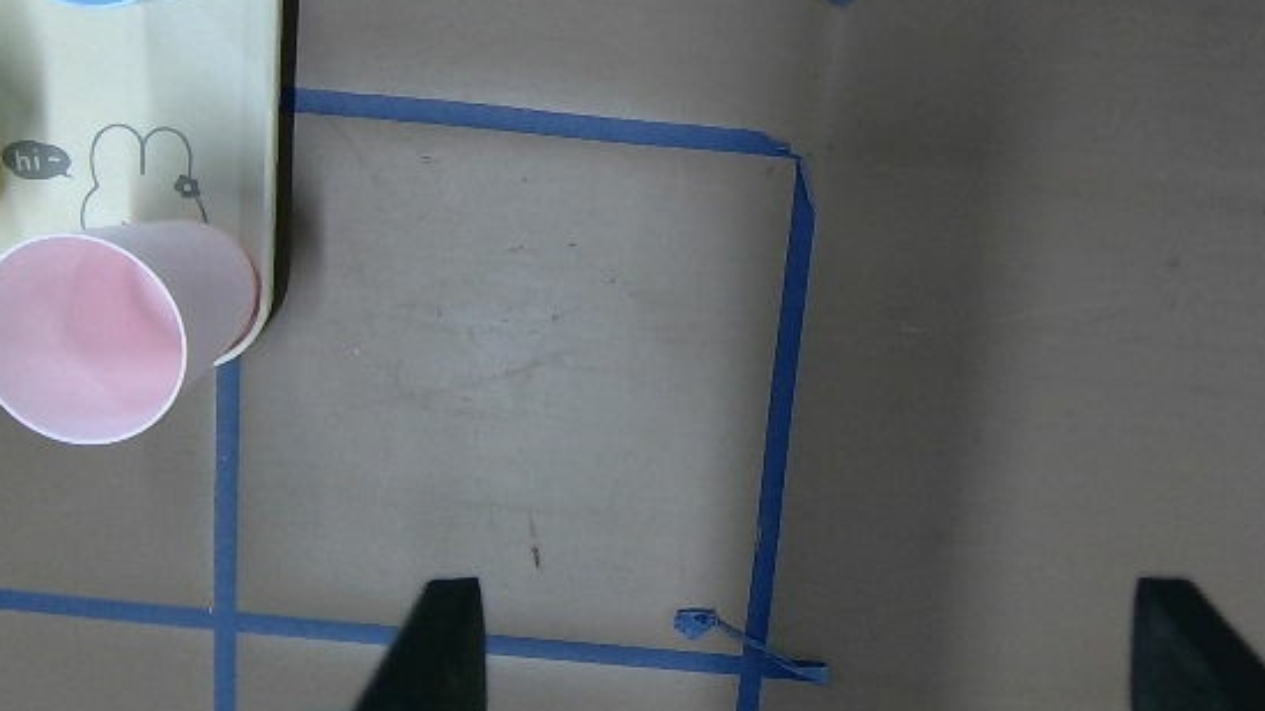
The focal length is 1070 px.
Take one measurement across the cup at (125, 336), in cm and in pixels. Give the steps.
True size: about 7.5 cm
Endpoints: (125, 226), (125, 438)
Apparent size = 438 - 226 = 212 px
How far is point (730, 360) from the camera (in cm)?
46.2
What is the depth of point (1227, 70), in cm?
44.0
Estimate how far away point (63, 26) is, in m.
0.435
